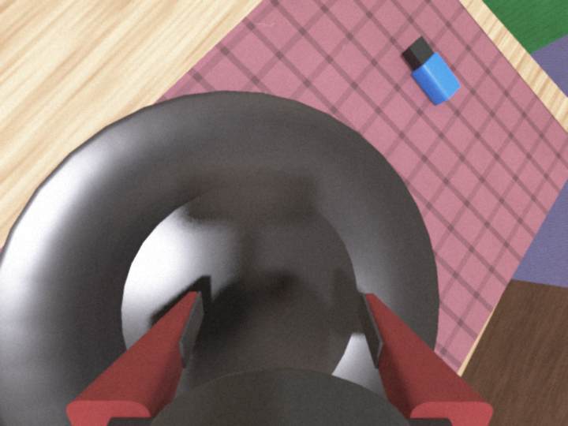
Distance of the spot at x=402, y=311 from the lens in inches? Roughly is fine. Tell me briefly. 8 in, roughly.
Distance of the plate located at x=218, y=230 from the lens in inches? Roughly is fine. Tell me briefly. 7 in, roughly.
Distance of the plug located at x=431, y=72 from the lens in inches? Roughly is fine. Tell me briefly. 8 in, roughly.
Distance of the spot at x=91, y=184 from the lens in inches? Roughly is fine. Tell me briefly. 6 in, roughly.
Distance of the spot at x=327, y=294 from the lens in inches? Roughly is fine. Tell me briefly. 8 in, roughly.
